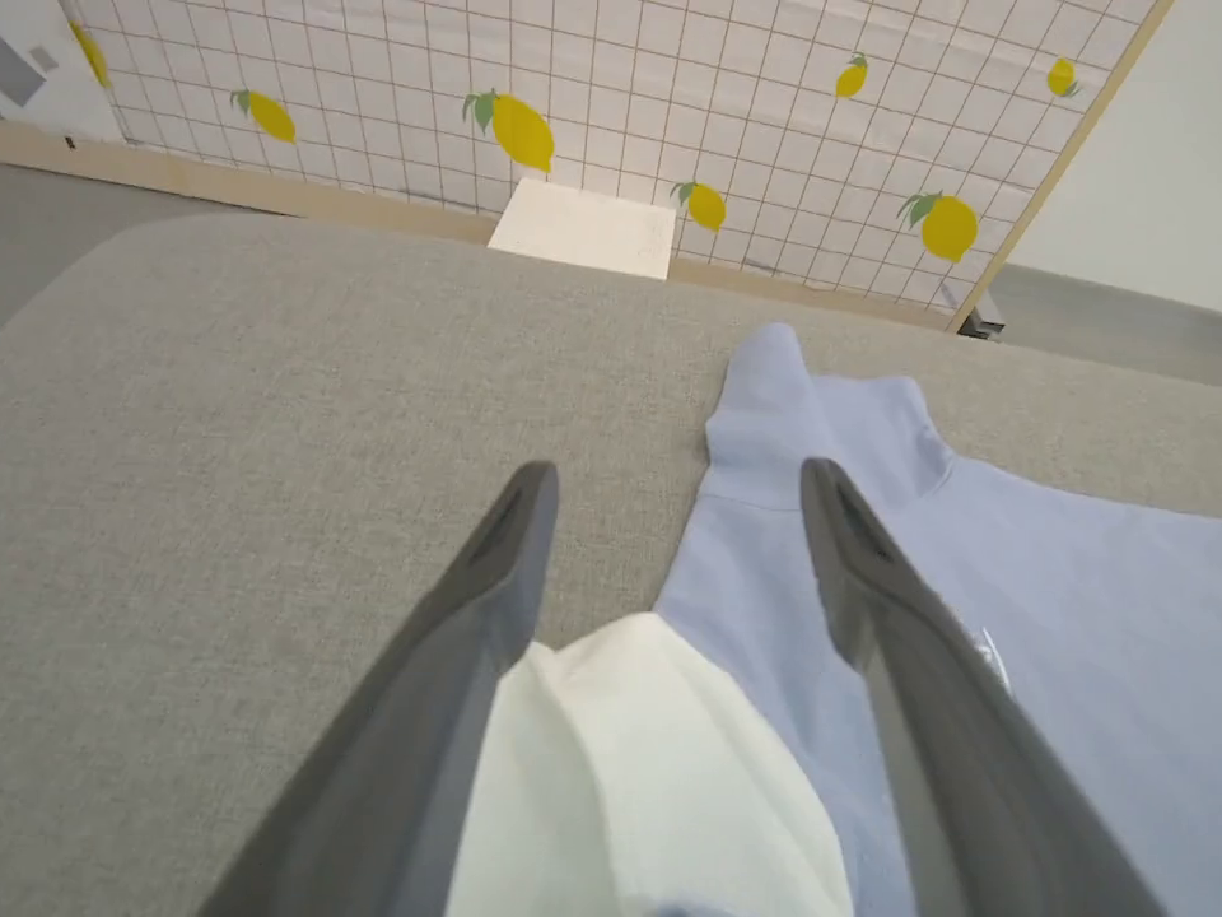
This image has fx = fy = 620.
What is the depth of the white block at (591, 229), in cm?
79.0
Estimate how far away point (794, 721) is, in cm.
22.0
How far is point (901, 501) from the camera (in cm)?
29.4
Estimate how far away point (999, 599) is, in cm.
26.8
